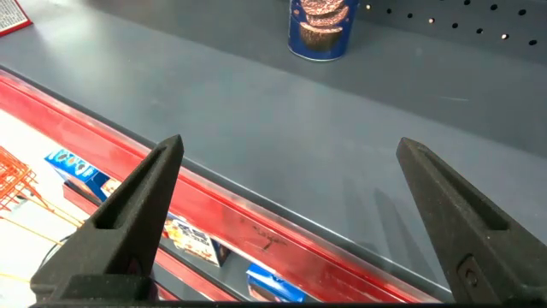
**Question:** Give the 3D distance separating point (440, 17) and point (541, 233). Measure in cm. Number only.
**Answer:** 28.0

**Question:** Give the 3D distance separating point (475, 177) and point (112, 221). Measure in cm. Number only.
**Answer:** 22.9

**Question:** Give the 3D distance separating point (133, 143) and point (315, 110). Measure in cm. Number only.
**Answer:** 15.3

**Question:** Need the farther of point (133, 143) and point (112, 221) from the camera.
**Answer:** point (133, 143)

**Question:** the depth at point (198, 131) in cm? Number only.
**Answer:** 22.7

**Question:** Need the farther of point (315, 110) and point (440, 17) from the camera.
**Answer:** point (440, 17)

**Question:** Judging by depth only, is point (475, 177) nearer to the viewer than point (541, 233)? Write 1 for yes and 0 for no.
**Answer:** 0

